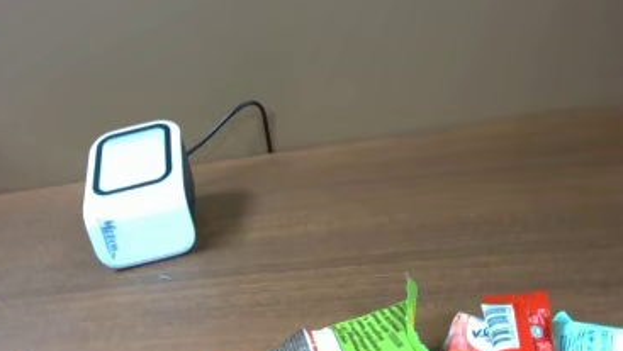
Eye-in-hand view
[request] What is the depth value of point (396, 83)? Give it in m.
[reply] 0.594
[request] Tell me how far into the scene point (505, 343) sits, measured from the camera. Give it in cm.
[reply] 27.1
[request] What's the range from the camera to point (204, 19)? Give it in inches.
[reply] 22.6
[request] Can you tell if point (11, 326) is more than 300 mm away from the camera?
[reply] Yes
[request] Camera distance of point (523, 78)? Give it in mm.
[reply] 582
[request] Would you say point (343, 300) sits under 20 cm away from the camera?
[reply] No
